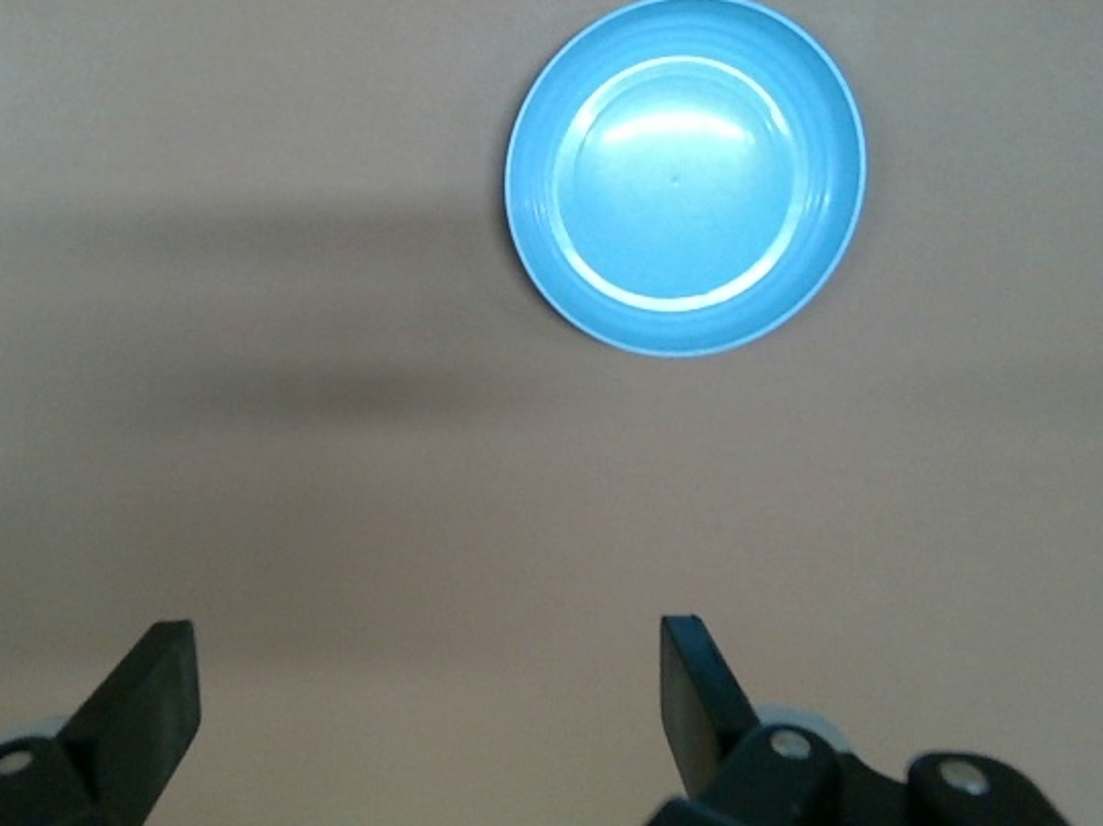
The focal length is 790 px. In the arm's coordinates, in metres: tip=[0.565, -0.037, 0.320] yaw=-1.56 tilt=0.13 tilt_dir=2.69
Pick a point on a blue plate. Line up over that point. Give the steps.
Blue plate: at (688, 155)
Going straight down, the gripper lands at: (489, 316)
Gap right in the image: about 0.115 m
Gap up in the image: about 0.095 m
Image right, in the arm's axes = (cos(yaw), sin(yaw)) = (cos(-1.56), sin(-1.56)) = (0.011, -1.000)
Image up, in the arm's axes = (-sin(yaw), cos(yaw)) = (1.000, 0.011)
Move = gap right * image right + gap up * image up = 0.115 * (0.011, -1.000) + 0.095 * (1.000, 0.011) = (0.096, -0.114) m
Target = tip + move = (0.565, -0.037) + (0.096, -0.114) = (0.661, -0.151) m
Length of the move = sqrt(0.096^2 + (-0.114)^2) = 0.149 m
Lined up already (within 0.02 m)? 0.149 >= 0.02, so no
